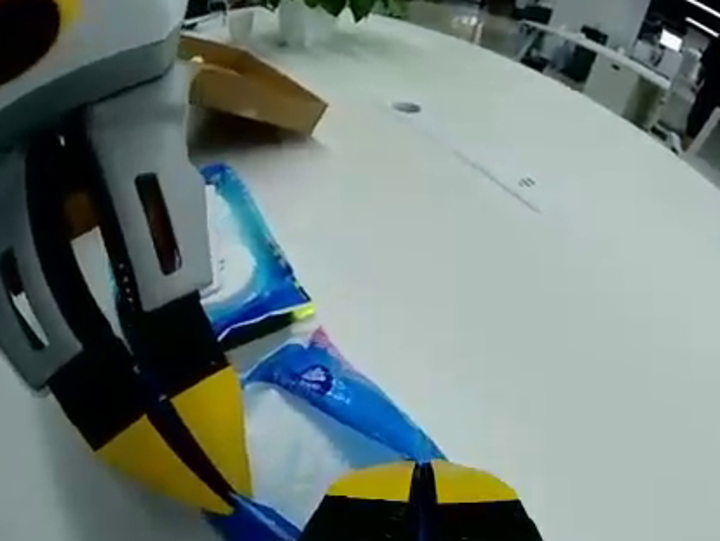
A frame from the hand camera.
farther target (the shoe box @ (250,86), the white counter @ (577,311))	The shoe box
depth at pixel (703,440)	6 inches
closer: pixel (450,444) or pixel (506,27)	Pixel (450,444)
